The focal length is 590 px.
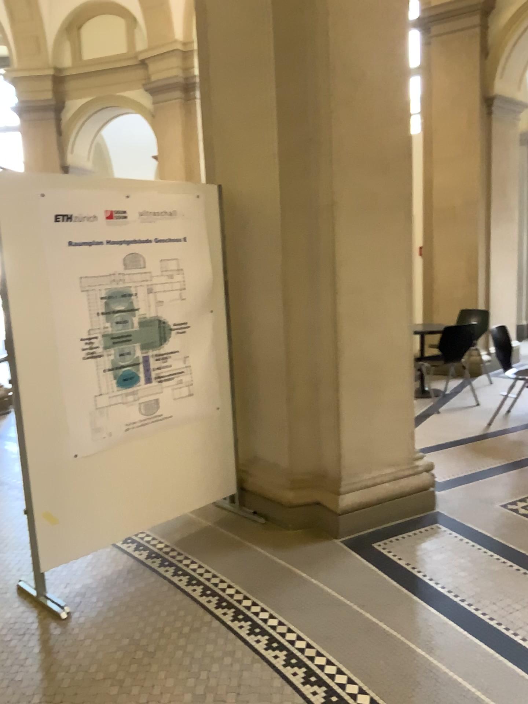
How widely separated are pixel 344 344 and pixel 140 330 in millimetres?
1079

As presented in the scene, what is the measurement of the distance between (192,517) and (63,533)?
0.84 m

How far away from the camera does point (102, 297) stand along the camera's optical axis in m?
2.82

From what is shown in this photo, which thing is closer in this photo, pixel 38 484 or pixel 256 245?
pixel 38 484

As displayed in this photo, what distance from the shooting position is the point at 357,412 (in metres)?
3.28

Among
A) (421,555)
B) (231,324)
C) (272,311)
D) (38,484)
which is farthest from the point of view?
(231,324)

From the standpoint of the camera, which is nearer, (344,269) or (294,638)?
(294,638)

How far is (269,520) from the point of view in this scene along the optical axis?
11.1ft

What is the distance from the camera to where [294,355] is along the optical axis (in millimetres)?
3311

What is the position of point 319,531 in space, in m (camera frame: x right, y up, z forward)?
(0.30, -0.99, 3.24)

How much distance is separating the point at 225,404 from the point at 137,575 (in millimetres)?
1066

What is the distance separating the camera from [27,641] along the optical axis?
96.0 inches

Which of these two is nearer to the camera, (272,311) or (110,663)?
(110,663)

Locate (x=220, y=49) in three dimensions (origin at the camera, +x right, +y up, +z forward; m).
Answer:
(-0.25, 1.66, 3.27)

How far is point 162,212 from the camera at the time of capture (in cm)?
301

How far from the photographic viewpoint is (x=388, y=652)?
2.28 metres

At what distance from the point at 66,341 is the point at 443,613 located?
2038mm

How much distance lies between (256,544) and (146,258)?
1.60m

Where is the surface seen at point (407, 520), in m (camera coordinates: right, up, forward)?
(0.80, -0.96, 3.34)

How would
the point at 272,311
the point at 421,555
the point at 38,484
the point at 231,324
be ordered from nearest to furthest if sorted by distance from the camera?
1. the point at 38,484
2. the point at 421,555
3. the point at 272,311
4. the point at 231,324

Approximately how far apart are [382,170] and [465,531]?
1.99 meters

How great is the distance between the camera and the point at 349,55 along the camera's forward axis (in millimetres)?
3000

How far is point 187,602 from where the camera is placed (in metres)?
2.66
